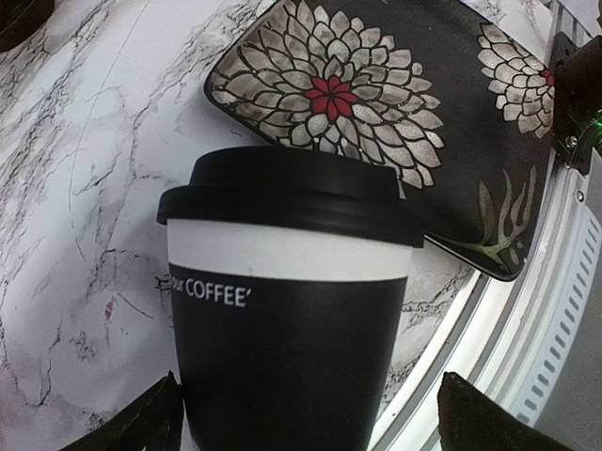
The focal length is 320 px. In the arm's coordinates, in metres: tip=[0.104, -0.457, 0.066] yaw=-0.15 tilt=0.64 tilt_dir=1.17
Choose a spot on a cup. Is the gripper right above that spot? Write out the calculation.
Cup: at (292, 243)
Where the gripper would land: (309, 397)
Gap right in the image ≈ -0.009 m
Gap up in the image ≈ 0.045 m
Image right, in the arm's axes = (cos(yaw), sin(yaw)) = (cos(-0.15), sin(-0.15)) = (0.989, -0.149)
Image up, in the arm's axes = (-sin(yaw), cos(yaw)) = (0.149, 0.989)
Move = gap right · image right + gap up · image up = -0.009 · (0.989, -0.149) + 0.045 · (0.149, 0.989) = (-0.002, 0.046) m
New position = tip + move = (0.104, -0.457) + (-0.002, 0.046) = (0.102, -0.411) m
Length of the move = √((-0.002)² + 0.046²) = 0.046 m
Lined up (within 0.02 m)? 0.046 ≥ 0.02, so no
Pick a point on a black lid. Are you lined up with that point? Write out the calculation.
Black lid: at (280, 187)
Where the gripper would land: (309, 397)
Gap right in the image ≈ -0.011 m
Gap up in the image ≈ 0.059 m
Image right, in the arm's axes = (cos(yaw), sin(yaw)) = (cos(-0.15), sin(-0.15)) = (0.989, -0.149)
Image up, in the arm's axes = (-sin(yaw), cos(yaw)) = (0.149, 0.989)
Move = gap right · image right + gap up · image up = -0.011 · (0.989, -0.149) + 0.059 · (0.149, 0.989) = (-0.002, 0.060) m
New position = tip + move = (0.104, -0.457) + (-0.002, 0.060) = (0.102, -0.397) m
Length of the move = √((-0.002)² + 0.060²) = 0.060 m
Lined up (within 0.02 m)? 0.060 ≥ 0.02, so no
